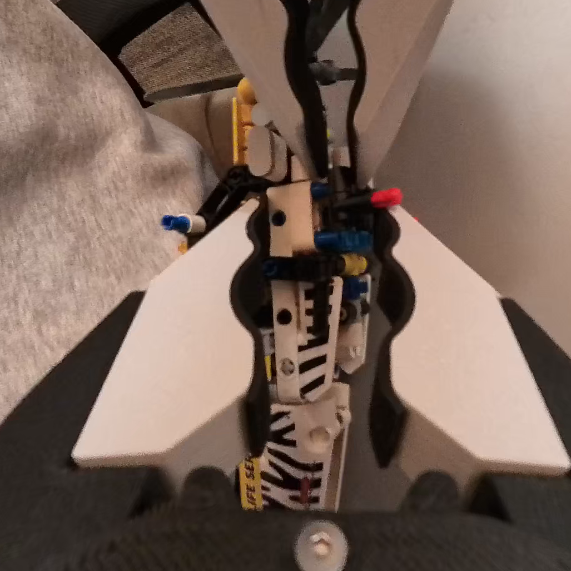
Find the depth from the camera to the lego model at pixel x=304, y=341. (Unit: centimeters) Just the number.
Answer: 14.4
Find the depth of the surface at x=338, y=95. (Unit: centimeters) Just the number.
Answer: 21.4
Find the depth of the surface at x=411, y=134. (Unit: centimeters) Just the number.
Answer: 19.1
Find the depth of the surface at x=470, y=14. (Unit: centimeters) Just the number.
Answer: 18.7
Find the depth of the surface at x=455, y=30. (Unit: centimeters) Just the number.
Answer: 18.9
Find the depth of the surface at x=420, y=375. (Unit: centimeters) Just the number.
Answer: 7.5
